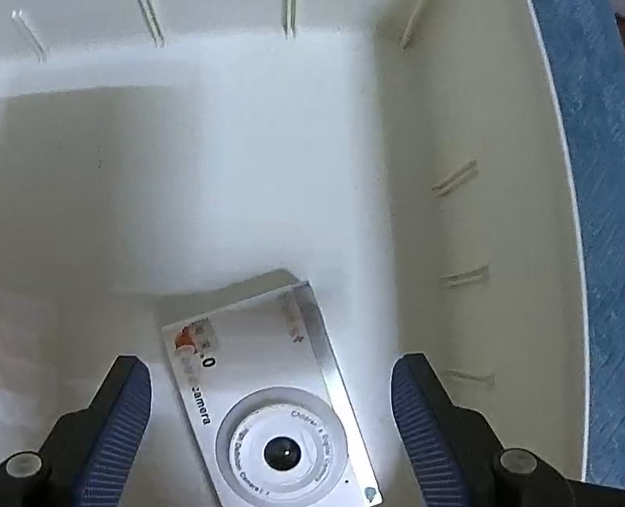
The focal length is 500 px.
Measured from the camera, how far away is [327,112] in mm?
196

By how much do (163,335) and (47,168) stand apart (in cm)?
9.0

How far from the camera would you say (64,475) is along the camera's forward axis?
0.069 metres

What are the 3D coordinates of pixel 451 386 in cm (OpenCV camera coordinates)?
(5.4, 5.1, 18.2)

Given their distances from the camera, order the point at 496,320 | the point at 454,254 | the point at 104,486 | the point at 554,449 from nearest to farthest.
the point at 104,486 < the point at 554,449 < the point at 496,320 < the point at 454,254

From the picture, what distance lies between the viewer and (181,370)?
16.1 cm

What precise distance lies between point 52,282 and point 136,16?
11.3 centimetres

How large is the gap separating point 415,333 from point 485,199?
2.32 inches

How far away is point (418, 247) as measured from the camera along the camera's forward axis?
19.1cm

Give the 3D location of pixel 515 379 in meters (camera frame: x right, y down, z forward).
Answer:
(0.061, 0.038, 0.138)

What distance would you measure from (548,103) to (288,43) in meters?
0.121

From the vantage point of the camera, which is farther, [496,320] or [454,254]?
[454,254]

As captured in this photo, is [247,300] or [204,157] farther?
[204,157]

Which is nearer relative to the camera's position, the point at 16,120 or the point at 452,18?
the point at 452,18

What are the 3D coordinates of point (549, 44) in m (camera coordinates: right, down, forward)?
(0.119, -0.101, 0.212)

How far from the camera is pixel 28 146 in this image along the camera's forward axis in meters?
0.185

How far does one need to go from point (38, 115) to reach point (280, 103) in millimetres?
106

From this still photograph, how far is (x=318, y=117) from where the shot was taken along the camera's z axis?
196mm

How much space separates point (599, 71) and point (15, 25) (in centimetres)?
27.6

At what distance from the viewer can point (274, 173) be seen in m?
0.191

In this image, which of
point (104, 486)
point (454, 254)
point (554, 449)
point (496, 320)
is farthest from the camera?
point (454, 254)

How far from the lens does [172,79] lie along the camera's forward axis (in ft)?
0.635

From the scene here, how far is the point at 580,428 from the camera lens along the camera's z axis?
105mm
